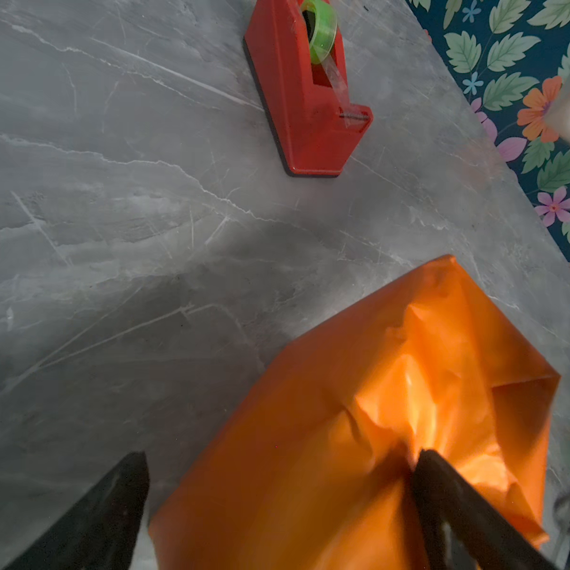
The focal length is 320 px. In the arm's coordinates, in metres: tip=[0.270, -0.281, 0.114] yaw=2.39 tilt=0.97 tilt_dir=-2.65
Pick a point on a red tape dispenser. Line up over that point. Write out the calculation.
Red tape dispenser: pixel (293, 40)
Going straight down, the gripper lands at: (287, 465)
Gap right in the image ≈ 0.020 m
Gap up in the image ≈ 0.260 m
Image right, in the arm's axes = (cos(yaw), sin(yaw)) = (cos(2.39), sin(2.39)) = (-0.731, 0.683)
Image up, in the arm's axes = (-sin(yaw), cos(yaw)) = (-0.683, -0.731)
Move = gap right * image right + gap up * image up = 0.020 * (-0.731, 0.683) + 0.260 * (-0.683, -0.731) = (-0.192, -0.176) m
New position = tip + move = (0.270, -0.281) + (-0.192, -0.176) = (0.078, -0.457) m
Length of the move = sqrt((-0.192)^2 + (-0.176)^2) = 0.260 m
Lined up before moving (within 0.02 m)? 0.260 >= 0.02, so no
